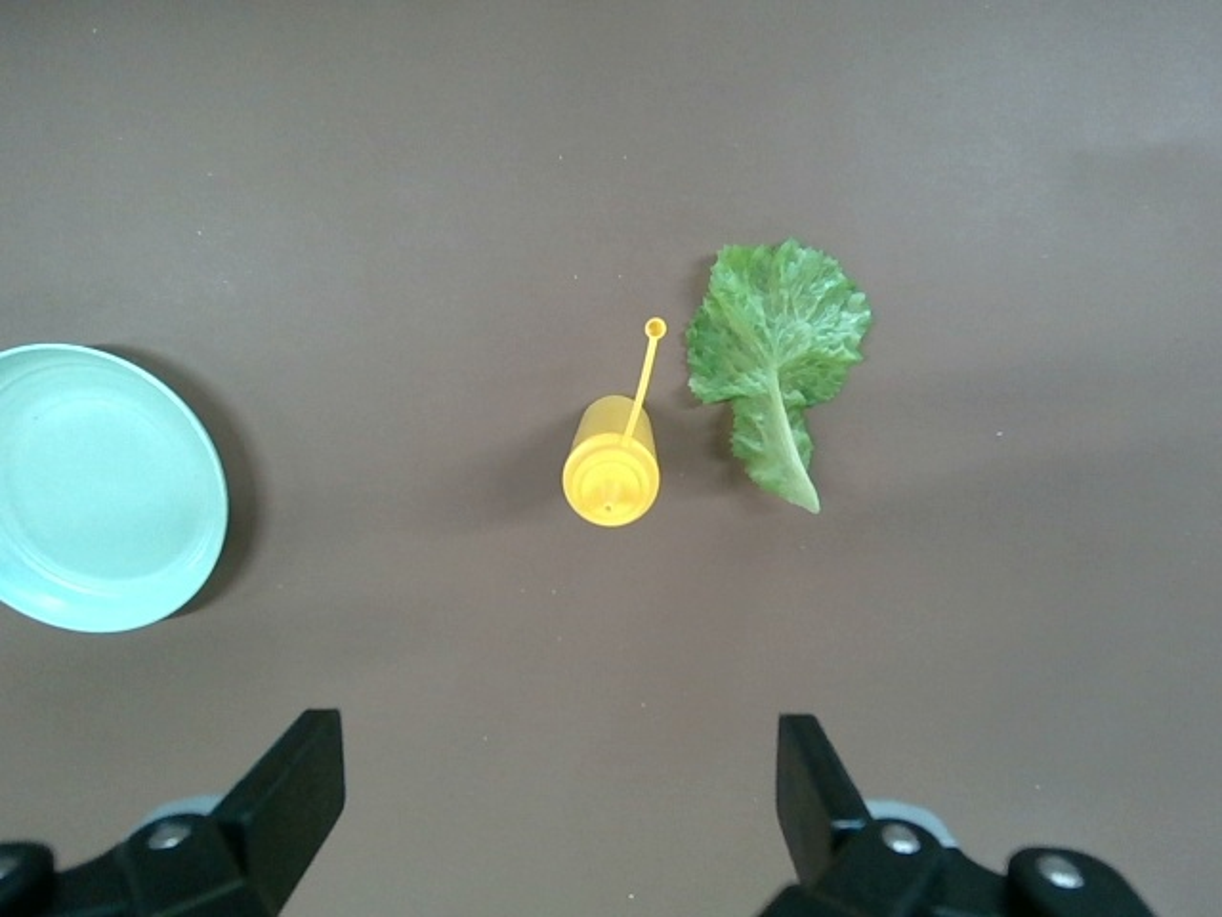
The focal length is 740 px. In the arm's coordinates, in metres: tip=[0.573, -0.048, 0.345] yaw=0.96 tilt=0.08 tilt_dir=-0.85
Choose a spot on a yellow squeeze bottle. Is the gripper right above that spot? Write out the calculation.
Yellow squeeze bottle: pixel (613, 478)
Where the gripper would land: (596, 509)
Gap right in the picture ≈ 0.009 m
Gap up in the picture ≈ 0.015 m
Picture right, in the arm's axes = (cos(yaw), sin(yaw)) = (cos(0.96), sin(0.96)) = (0.574, 0.819)
Picture up, in the arm's axes = (-sin(yaw), cos(yaw)) = (-0.819, 0.574)
Move = gap right · picture right + gap up · picture up = 0.009 · (0.574, 0.819) + 0.015 · (-0.819, 0.574) = (-0.007, 0.016) m
Goal = tip + move = (0.573, -0.048) + (-0.007, 0.016) = (0.566, -0.032) m
Distance to move = √((-0.007)² + 0.016²) = 0.017 m
Lined up (within 0.02 m)? 0.017 < 0.02, so yes
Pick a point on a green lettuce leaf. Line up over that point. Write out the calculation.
Green lettuce leaf: pixel (778, 329)
Where the gripper would land: (596, 509)
Gap right in the picture ≈ 0.112 m
Gap up in the picture ≈ 0.081 m
Picture right, in the arm's axes = (cos(yaw), sin(yaw)) = (cos(0.96), sin(0.96)) = (0.574, 0.819)
Picture up, in the arm's axes = (-sin(yaw), cos(yaw)) = (-0.819, 0.574)
Move = gap right · picture right + gap up · picture up = 0.112 · (0.574, 0.819) + 0.081 · (-0.819, 0.574) = (-0.002, 0.138) m
Goal = tip + move = (0.573, -0.048) + (-0.002, 0.138) = (0.571, 0.090) m
Distance to move = √((-0.002)² + 0.138²) = 0.138 m
Lined up before moving (within 0.02 m)? 0.138 ≥ 0.02, so no
